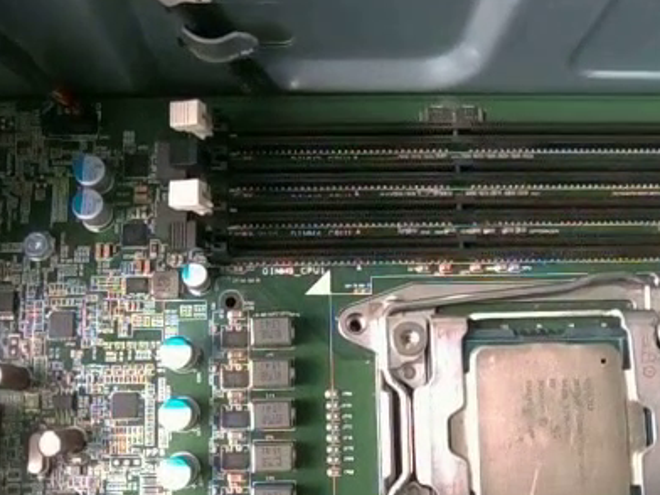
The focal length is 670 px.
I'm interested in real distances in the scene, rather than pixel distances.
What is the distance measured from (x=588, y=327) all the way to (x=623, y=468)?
36mm

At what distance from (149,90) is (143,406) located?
86 mm

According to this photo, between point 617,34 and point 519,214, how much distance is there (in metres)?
0.05

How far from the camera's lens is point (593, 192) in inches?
7.16

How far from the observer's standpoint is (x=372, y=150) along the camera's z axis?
0.18 meters

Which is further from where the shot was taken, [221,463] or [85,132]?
[85,132]

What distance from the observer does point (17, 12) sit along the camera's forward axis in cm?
15.1

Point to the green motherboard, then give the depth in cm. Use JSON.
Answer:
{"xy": [125, 354], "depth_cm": 17.2}

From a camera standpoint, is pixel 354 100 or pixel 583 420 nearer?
pixel 583 420

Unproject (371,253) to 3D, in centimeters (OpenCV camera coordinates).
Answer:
(1.1, 0.2, 17.8)

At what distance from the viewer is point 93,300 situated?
17.5cm

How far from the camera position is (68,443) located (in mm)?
158

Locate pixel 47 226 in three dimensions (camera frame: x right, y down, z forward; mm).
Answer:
(-75, -5, 179)

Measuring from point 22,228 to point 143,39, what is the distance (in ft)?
0.19

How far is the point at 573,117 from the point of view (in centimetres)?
18.8

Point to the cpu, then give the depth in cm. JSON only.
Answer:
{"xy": [549, 443], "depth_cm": 16.0}

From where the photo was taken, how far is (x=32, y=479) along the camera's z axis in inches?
6.45

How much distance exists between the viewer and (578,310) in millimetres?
173
